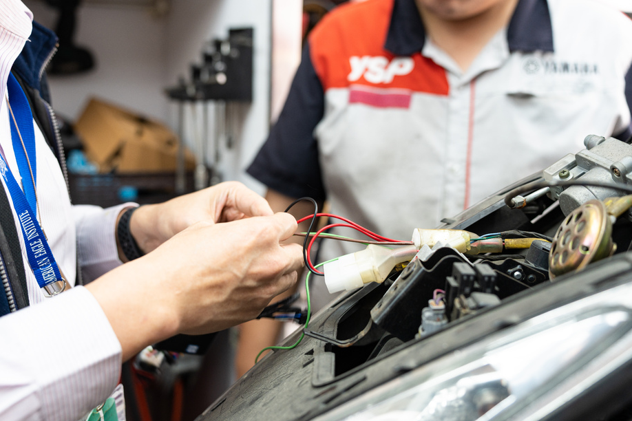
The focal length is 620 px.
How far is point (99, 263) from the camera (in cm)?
52.4
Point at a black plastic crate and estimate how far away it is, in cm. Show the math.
Location: (124, 188)
Opposite edges: (70, 191), (194, 185)
Apparent size = sqrt((194 - 70)^2 + (191 - 185)^2) = 124 px
True size: about 25.4 cm
Depth = focal length * true size / apparent size = 620 * 25.4 / 124 = 127.0 cm
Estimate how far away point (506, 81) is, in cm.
64.0
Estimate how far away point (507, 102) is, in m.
0.639
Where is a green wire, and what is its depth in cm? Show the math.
Location: (306, 321)
Opposite edges: (256, 362), (335, 258)
Apparent size = sqrt((335 - 256)^2 + (362 - 258)^2) = 131 px
True size: about 8.1 cm
Depth = focal length * true size / apparent size = 620 * 8.1 / 131 = 38.3 cm
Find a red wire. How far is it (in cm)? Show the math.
Location: (339, 225)
Opposite edges: (308, 234), (406, 241)
Apparent size = sqrt((406 - 308)^2 + (241 - 234)^2) = 98 px
True size: about 6.5 cm
Depth = focal length * true size / apparent size = 620 * 6.5 / 98 = 41.1 cm
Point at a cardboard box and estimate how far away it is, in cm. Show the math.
Location: (128, 140)
Opposite edges: (77, 122), (194, 166)
Apparent size = sqrt((194 - 77)^2 + (166 - 122)^2) = 125 px
True size: about 27.1 cm
Depth = focal length * true size / apparent size = 620 * 27.1 / 125 = 134.4 cm
